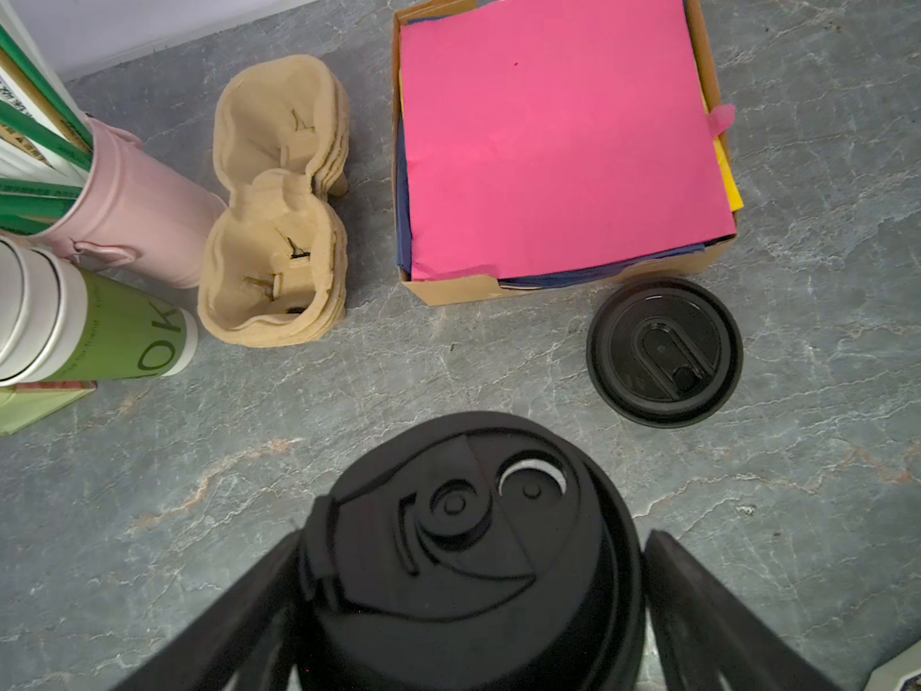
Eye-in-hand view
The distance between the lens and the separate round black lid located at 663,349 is 9 inches.
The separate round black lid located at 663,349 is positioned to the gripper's right.
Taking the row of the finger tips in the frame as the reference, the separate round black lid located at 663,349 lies above it.
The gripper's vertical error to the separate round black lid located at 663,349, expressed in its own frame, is 1 inch down.
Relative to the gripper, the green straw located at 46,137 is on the left.
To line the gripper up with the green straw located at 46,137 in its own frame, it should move 10 inches to the left and 3 inches up.
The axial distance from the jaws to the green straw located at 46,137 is 7 inches.
